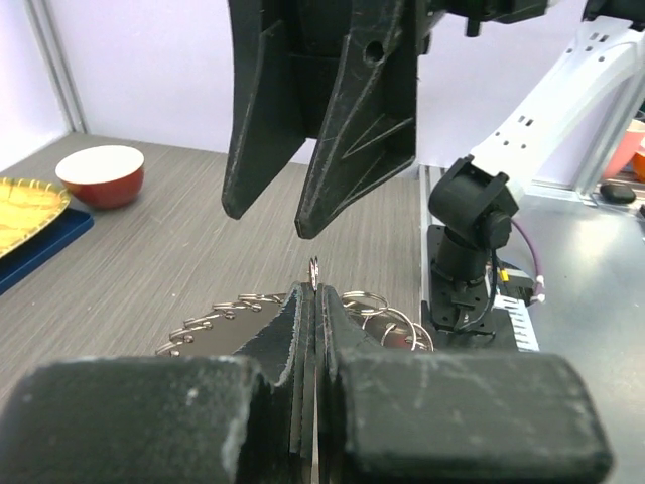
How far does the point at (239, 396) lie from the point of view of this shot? 3.3 cm
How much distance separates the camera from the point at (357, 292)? 45.3 cm
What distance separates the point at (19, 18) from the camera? 68.5 cm
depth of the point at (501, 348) 42.7 cm
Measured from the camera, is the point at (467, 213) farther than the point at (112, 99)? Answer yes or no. No
